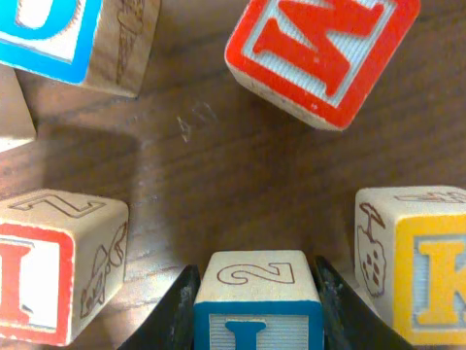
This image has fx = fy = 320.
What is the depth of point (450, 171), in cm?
9.6
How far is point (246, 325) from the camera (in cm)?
6.9
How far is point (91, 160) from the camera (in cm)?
10.1
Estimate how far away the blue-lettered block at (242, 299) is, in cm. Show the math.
True span ≈ 2.8 cm
Edge pixels: (195, 299), (319, 299)
Apparent span = 319 - 195 = 124 px
Distance = focal length × true span / apparent span = 320 × 2.8 / 124 = 7.2 cm
